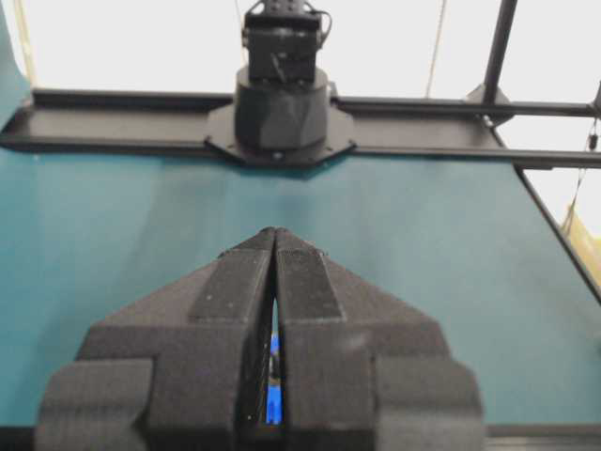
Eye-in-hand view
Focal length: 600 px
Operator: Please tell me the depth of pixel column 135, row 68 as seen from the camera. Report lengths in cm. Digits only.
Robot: 133.7
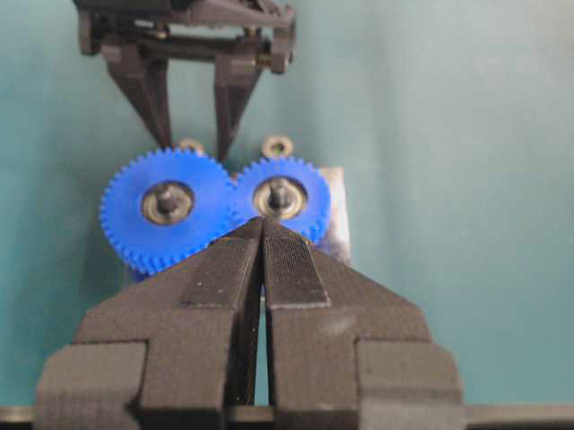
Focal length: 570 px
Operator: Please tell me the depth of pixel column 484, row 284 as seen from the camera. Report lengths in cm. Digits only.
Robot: 34.2
